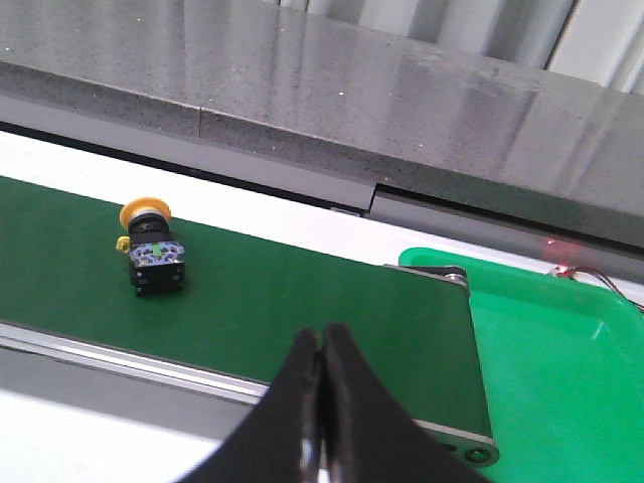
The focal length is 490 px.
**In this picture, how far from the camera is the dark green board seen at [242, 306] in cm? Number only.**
36.1

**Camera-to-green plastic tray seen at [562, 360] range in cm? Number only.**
47.9

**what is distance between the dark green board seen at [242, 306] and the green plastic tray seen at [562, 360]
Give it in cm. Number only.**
32.0

